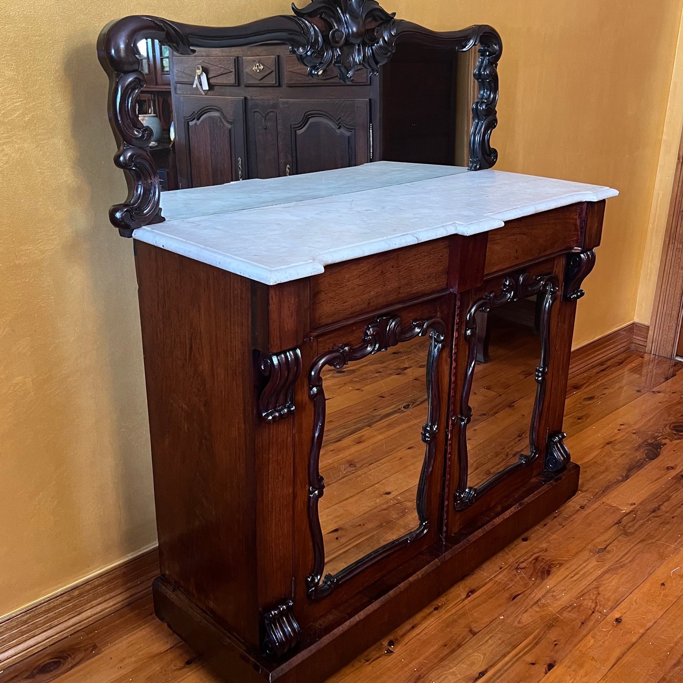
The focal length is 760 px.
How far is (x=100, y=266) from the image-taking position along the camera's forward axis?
160 centimetres

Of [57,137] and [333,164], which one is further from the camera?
[333,164]

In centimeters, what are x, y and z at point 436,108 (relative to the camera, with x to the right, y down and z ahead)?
(25, -61, 197)

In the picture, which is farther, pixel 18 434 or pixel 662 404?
pixel 662 404

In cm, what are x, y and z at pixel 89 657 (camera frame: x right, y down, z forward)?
(-55, 69, 170)

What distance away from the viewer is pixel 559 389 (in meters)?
2.11

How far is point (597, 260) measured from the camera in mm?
3069

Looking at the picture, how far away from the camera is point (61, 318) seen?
1568 mm

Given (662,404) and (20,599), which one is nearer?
(20,599)

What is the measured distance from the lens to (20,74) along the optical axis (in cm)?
138

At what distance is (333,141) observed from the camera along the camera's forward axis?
175cm

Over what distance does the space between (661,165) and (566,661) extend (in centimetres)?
220

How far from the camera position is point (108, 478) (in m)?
1.76

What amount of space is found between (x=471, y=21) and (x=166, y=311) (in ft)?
4.26

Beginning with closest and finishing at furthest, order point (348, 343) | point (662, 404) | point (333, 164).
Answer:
point (348, 343), point (333, 164), point (662, 404)

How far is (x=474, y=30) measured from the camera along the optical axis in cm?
195

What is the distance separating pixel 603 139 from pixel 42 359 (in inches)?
85.0

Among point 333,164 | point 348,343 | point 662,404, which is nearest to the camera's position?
point 348,343

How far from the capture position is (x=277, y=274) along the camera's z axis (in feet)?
3.84

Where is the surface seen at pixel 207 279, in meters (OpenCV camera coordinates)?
(-0.24, -0.11, 1.35)

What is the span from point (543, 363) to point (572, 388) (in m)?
1.04

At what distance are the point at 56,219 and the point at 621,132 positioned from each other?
2.21 metres

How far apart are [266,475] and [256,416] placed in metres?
0.12
